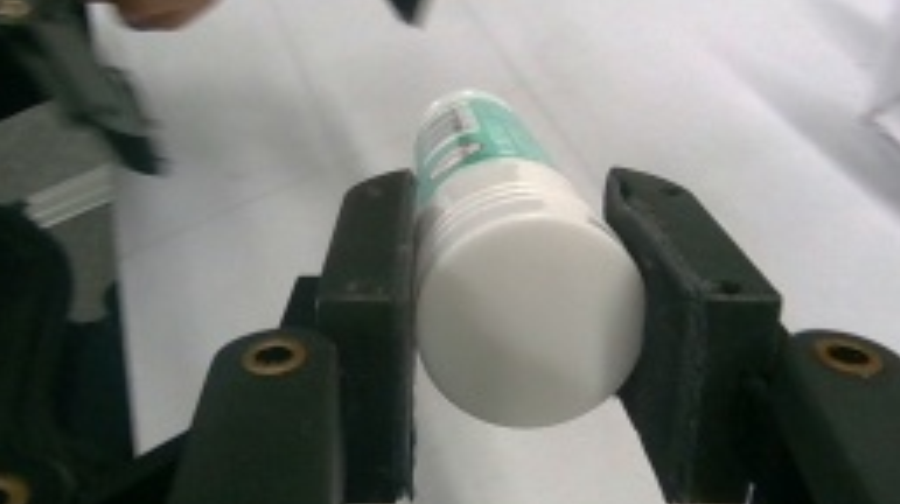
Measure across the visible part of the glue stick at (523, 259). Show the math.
Actual span ~ 2.3 cm
Edges: (418, 259), (628, 259)
Span in the image = 628 - 418 = 210 px
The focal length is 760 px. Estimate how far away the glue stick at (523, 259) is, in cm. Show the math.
Depth = focal length * actual span / span in the image = 760 * 2.3 / 210 = 8.3 cm
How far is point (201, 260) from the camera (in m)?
0.328
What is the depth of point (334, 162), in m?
0.349
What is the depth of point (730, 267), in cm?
7.8
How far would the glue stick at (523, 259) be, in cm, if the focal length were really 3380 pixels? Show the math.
Depth = focal length * actual span / span in the image = 3380 * 2.3 / 210 = 37.0 cm
